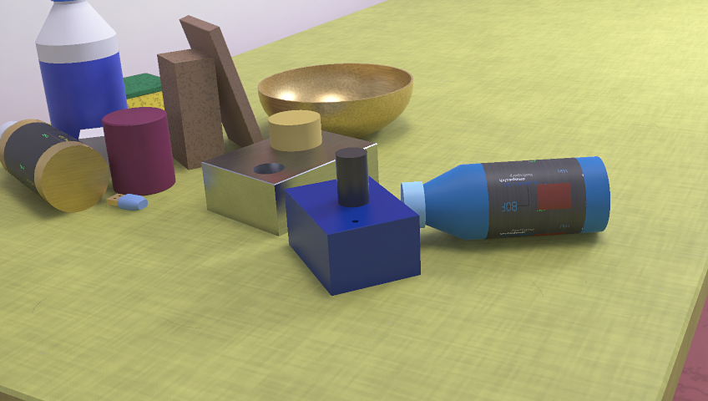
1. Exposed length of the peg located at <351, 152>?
Roughly 3.1 centimetres.
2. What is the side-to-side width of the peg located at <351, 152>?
Roughly 1.9 centimetres.
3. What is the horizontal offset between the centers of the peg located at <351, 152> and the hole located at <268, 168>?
Roughly 9.3 centimetres.
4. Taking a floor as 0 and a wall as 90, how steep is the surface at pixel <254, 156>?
Roughly 0 degrees.
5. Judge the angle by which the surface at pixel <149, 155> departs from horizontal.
Roughly 90 degrees.
